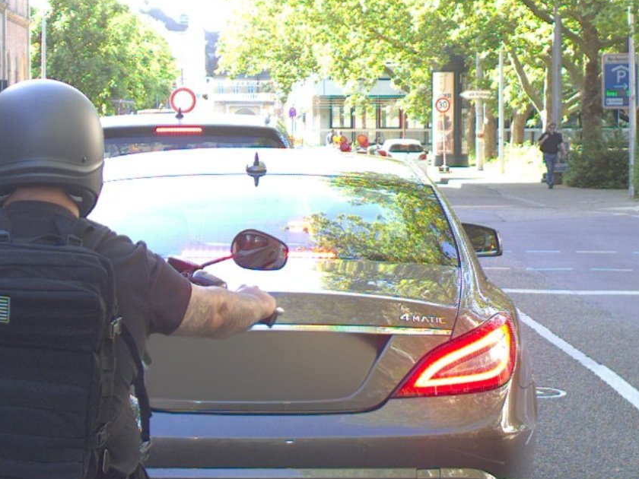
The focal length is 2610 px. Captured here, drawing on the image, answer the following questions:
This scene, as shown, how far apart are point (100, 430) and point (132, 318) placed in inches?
11.5

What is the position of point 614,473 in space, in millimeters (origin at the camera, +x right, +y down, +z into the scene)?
(1317, 1037, 11715)

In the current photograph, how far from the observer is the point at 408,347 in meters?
7.97

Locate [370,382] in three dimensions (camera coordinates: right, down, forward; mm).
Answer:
(157, 434, 7969)

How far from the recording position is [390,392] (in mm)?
7986

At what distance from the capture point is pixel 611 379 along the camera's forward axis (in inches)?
629

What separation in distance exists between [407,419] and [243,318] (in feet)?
8.43

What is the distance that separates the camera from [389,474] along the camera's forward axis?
7.88m

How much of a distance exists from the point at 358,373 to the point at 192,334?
9.32 ft

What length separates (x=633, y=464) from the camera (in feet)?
39.2

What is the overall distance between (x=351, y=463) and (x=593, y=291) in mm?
17454

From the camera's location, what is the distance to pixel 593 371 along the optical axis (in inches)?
651

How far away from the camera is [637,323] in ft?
68.9

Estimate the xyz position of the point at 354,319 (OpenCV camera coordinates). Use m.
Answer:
(0.11, 0.24, 8.01)

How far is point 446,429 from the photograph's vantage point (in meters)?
8.01

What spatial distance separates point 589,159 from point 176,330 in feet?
227

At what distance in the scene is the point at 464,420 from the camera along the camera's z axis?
26.4 ft

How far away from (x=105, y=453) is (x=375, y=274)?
3.24 m
